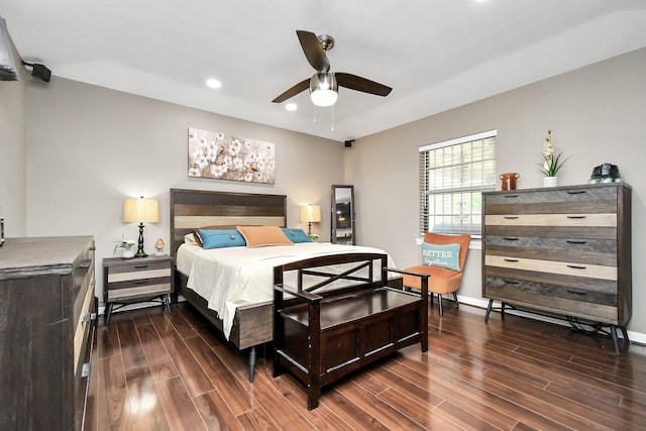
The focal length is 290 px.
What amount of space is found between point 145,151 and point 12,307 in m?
3.29

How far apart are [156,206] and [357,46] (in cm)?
294

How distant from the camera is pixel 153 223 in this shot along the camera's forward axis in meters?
3.81

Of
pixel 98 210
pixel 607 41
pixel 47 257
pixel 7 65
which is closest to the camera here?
pixel 47 257

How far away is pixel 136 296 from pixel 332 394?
8.39 feet

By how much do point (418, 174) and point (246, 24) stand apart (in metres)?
3.15

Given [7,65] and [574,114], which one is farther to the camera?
[574,114]

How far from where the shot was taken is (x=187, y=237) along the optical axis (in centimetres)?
388

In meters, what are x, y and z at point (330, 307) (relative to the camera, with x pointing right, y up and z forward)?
(0.06, -0.72, 2.28)

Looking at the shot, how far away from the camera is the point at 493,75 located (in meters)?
3.43

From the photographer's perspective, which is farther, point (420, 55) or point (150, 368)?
point (420, 55)

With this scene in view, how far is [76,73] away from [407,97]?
4.08 meters

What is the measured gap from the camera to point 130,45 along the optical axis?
2.91 m

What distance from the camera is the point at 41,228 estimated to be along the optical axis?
124 inches

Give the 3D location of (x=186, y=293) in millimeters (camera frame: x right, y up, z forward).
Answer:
(-1570, -892, 3328)

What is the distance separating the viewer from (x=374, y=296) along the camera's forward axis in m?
2.57

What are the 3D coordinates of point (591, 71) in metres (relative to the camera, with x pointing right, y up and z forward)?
(2.77, 1.49, 2.99)

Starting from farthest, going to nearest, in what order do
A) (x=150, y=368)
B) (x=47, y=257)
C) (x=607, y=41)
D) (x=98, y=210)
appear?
(x=98, y=210), (x=607, y=41), (x=150, y=368), (x=47, y=257)

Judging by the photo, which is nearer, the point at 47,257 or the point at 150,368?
the point at 47,257

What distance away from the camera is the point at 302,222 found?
5.19 metres

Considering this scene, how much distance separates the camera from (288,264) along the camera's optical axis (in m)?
2.19

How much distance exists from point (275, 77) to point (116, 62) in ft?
5.64

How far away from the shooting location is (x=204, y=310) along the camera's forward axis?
2771mm
